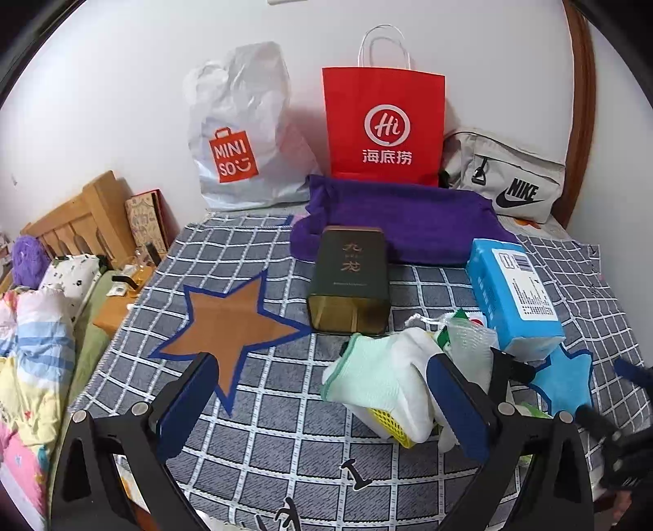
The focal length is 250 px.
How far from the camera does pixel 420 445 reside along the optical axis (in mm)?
176

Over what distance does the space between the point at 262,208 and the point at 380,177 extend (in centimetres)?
24.8

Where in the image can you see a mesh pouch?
(469, 343)

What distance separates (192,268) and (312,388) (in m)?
0.275

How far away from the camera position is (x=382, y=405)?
14.8cm

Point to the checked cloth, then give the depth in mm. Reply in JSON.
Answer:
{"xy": [261, 413], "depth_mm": 207}

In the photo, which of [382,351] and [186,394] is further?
[382,351]

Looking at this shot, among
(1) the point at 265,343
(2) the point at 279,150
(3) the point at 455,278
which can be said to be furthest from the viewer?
(2) the point at 279,150

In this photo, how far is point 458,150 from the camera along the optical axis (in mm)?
422

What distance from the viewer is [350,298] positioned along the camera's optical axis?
0.227 meters

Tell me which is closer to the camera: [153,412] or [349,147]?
[153,412]

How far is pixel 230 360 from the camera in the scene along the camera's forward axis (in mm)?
249

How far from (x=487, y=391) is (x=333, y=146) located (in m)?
0.468

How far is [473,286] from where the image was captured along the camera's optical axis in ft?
0.970

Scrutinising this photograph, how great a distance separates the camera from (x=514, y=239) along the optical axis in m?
0.322

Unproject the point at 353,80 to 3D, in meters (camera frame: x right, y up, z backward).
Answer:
(0.055, 0.362, -0.335)

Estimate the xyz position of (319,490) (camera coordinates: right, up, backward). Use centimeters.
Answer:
(-0.3, -16.9, -15.4)

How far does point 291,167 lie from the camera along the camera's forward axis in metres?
0.418

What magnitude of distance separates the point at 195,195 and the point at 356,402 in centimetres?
73.3
